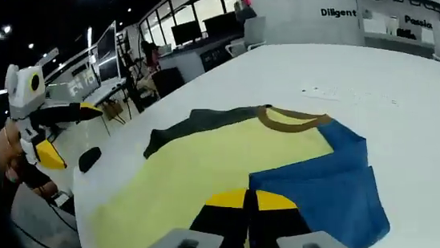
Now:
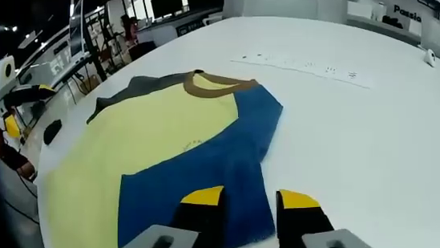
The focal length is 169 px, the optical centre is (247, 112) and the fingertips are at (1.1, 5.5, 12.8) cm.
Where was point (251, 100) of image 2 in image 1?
[336, 134]
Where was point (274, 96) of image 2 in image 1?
[349, 129]
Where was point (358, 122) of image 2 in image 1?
[411, 144]
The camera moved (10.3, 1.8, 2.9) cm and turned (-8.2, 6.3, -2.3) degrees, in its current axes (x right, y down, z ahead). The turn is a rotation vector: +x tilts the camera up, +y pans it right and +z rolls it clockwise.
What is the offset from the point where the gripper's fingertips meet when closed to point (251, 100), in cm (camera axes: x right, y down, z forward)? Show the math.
Same point in image 1: (336, 134)
Lens distortion: too large to triangulate
Depth by eye ≈ 22.9 cm
Right of the camera = (x - centre x) * depth / focal length = (251 - 247) * 22.9 / 169 = 0.5 cm
Down from the camera = (y - centre y) * depth / focal length = (100 - 112) * 22.9 / 169 = -1.6 cm
From the fingertips = (right, down, depth) - fingertips = (0.5, -1.6, 22.9) - (1.1, 5.5, 12.8) = (-0.6, -7.1, 10.1) cm
Would closing now pinch that exact spot? no
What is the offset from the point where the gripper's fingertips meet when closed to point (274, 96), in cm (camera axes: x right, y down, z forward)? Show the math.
Same point in image 1: (349, 129)
Lens distortion: too large to triangulate
Depth by eye ≈ 24.0 cm
Right of the camera = (x - centre x) * depth / focal length = (274 - 247) * 24.0 / 169 = 3.8 cm
Down from the camera = (y - centre y) * depth / focal length = (96 - 112) * 24.0 / 169 = -2.3 cm
From the fingertips = (right, down, depth) - fingertips = (3.8, -2.3, 24.0) - (1.1, 5.5, 12.8) = (2.7, -7.8, 11.2) cm
Would closing now pinch that exact spot? no
